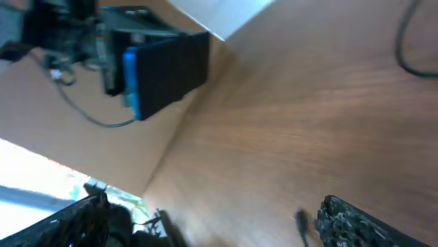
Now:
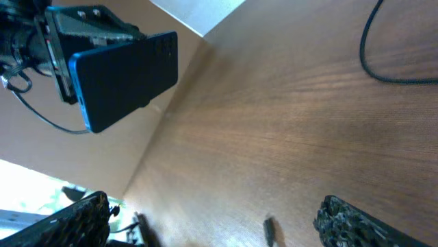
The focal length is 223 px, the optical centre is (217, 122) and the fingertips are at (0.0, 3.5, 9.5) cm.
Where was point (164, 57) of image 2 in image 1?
[204, 53]
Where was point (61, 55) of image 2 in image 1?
[111, 50]
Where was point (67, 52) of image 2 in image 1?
[118, 47]
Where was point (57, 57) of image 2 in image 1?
[107, 52]
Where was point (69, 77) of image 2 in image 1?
[117, 70]
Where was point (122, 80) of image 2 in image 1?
[165, 73]
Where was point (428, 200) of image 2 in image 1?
out of view
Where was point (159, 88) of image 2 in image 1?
[194, 84]
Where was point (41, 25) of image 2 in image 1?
[95, 21]
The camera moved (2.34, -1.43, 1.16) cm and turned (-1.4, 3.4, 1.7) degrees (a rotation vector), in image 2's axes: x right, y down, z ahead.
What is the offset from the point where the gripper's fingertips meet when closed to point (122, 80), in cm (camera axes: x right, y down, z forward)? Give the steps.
Same point in image 1: (165, 73)
Lens distortion: small
Without the rotation = (165, 73) rotated by (1.4, -3.4, -1.7) degrees = (149, 68)
Disparity in x = 149 - 122 = 27 px
Pixels from centre = 149 - 217 = -68 px
Depth = (focal length · move right - pixels from centre · move ahead) / disparity = (223 · 2.34 - (-68) · 1.16) / 27 = (521.82 - (-78.88)) / 27 = 600.7 / 27 = 22.2 cm
Right of the camera = (x - centre x) · depth / focal length = (122 - 217) · 22.2 / 223 = -9.5 cm
Down from the camera = (y - centre y) · depth / focal length = (80 - 122) · 22.2 / 223 = -4.2 cm
From the fingertips = (right, down, depth) - fingertips = (-9.5, -4.2, 22.2) - (0.0, 3.5, 9.5) = (-9.5, -7.7, 12.7) cm
Between the fingers? no
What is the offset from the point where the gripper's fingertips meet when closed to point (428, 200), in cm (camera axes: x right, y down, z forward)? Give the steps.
Same point in image 1: out of view, so can't triangulate
Depth ≈ 14.2 cm
Right of the camera ≈ 13.6 cm
Down from the camera ≈ 5.0 cm
From the fingertips = (right, down, depth) - fingertips = (13.6, 5.0, 14.2) - (0.0, 3.5, 9.5) = (13.6, 1.5, 4.7) cm
Between the fingers? no
